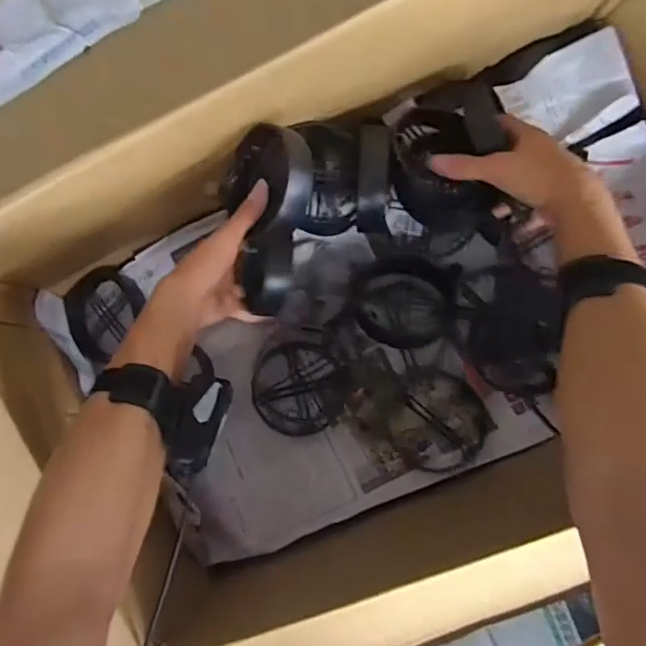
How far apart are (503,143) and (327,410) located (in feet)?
1.019

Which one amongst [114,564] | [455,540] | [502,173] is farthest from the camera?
[455,540]

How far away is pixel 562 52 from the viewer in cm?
54.6

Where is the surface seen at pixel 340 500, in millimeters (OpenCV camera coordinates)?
(18, 187, 578)

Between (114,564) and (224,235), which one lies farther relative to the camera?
(224,235)

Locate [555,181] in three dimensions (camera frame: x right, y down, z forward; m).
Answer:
(0.174, -0.106, 0.428)

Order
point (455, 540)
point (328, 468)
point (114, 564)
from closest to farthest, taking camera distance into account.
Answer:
point (114, 564) → point (455, 540) → point (328, 468)

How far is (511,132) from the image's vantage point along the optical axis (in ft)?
1.610

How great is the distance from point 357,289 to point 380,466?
188 mm

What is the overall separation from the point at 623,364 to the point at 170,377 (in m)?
0.302

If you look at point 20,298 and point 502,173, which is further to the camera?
point 20,298

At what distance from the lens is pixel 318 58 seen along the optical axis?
447 millimetres

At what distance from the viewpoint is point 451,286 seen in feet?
1.886

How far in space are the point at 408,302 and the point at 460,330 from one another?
6.1 centimetres

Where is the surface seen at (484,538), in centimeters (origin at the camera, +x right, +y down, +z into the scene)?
(15.0, 20.2, 52.1)

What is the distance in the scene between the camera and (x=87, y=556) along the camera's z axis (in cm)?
30.8

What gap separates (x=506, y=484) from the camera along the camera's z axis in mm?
532

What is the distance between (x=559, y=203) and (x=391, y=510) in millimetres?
335

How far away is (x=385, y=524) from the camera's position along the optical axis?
22.31 inches

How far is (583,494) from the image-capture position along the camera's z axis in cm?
30.6

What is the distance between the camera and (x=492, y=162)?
18.17 inches

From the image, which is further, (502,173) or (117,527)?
(502,173)

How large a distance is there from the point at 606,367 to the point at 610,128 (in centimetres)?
33.2
